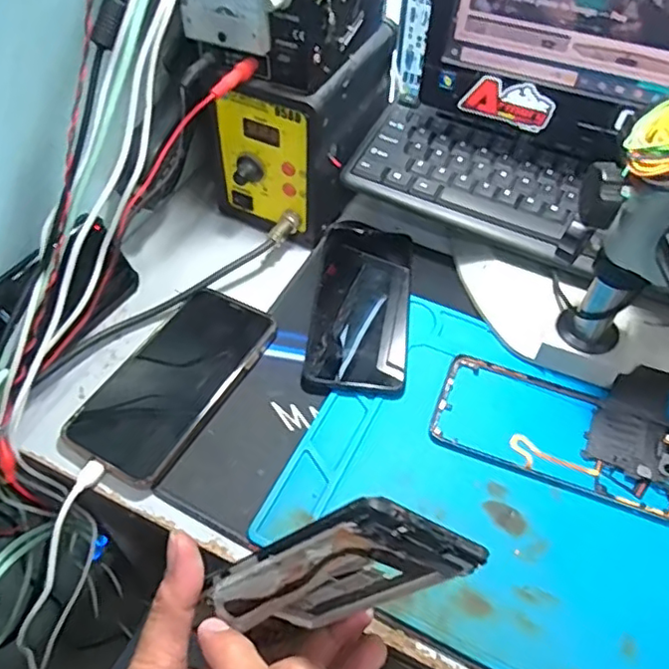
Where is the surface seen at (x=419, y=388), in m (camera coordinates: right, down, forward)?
(0.061, 0.039, 0.433)

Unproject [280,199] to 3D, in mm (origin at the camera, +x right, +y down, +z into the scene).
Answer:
(-46, -114, 509)

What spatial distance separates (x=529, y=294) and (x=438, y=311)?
7.1 cm

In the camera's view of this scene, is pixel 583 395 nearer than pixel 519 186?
Yes

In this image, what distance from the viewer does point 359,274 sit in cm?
49.1

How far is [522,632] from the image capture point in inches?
13.35

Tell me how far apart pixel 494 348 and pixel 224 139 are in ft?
0.89

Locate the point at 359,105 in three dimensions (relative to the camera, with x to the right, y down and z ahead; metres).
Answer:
(0.021, -0.192, 0.505)

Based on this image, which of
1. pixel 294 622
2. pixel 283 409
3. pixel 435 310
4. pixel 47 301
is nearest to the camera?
pixel 294 622

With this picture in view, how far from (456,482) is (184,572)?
193 millimetres

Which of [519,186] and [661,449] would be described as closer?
[661,449]

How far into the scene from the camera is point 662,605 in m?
0.35

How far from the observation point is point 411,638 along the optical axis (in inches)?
13.40

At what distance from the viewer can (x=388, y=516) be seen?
22.4 cm

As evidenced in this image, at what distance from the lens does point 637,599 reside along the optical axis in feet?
1.15

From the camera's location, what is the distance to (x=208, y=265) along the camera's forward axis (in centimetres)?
51.5

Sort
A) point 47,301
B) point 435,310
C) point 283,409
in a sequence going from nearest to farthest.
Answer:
point 47,301 < point 283,409 < point 435,310

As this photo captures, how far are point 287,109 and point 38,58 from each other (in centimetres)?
16.6

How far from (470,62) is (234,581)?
405 mm

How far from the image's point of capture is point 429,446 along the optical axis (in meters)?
0.41

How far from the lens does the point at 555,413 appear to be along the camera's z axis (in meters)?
0.42

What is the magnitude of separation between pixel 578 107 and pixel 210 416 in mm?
354
